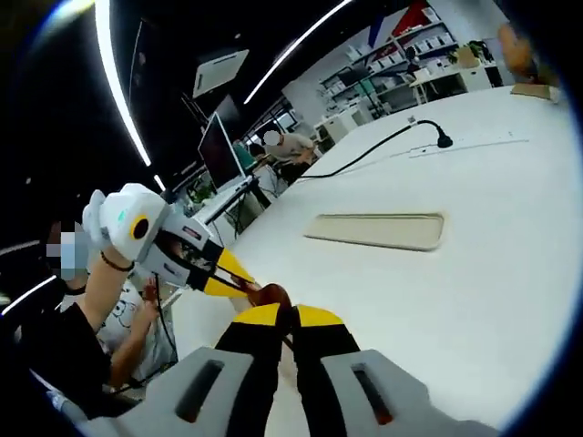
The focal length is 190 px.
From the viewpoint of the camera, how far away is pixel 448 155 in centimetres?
24.8

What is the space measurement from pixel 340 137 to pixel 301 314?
336.6 centimetres

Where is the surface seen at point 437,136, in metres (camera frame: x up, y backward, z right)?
(0.194, -0.321, 0.349)

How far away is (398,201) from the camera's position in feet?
0.84

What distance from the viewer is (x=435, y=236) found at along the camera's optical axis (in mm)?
165

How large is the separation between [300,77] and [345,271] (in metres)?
5.93

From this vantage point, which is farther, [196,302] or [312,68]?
[312,68]

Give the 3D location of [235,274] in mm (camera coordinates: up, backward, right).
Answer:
(-63, -204, -60)

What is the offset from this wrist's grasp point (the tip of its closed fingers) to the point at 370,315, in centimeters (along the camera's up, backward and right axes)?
(-3.4, -2.2, 6.3)

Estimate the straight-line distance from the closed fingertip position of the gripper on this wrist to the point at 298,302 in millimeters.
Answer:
103

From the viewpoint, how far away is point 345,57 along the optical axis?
11.076 ft

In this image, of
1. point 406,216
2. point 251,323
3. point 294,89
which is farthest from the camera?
point 294,89

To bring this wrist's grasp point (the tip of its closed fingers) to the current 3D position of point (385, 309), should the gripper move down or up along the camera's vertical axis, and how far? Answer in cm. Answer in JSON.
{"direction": "down", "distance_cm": 2.7}

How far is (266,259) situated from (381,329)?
25.9cm

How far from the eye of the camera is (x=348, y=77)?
2739mm

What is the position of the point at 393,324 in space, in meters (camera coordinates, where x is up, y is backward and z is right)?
(-0.090, -0.127, 0.087)

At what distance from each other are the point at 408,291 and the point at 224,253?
0.19m

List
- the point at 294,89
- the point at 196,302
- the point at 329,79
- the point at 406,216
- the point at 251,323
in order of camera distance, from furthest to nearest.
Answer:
the point at 294,89 → the point at 329,79 → the point at 196,302 → the point at 406,216 → the point at 251,323

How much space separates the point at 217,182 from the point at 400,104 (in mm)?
4642

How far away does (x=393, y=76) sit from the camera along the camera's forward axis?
3013mm

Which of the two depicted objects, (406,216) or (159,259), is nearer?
(159,259)

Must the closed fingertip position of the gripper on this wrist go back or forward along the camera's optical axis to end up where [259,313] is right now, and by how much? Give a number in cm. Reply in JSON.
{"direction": "back", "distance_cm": 3.5}

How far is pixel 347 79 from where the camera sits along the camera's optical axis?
9.113ft

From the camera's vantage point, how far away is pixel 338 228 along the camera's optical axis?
300mm

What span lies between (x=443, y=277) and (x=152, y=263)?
0.988 feet

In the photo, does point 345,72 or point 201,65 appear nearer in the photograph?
point 201,65

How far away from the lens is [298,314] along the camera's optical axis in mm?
97
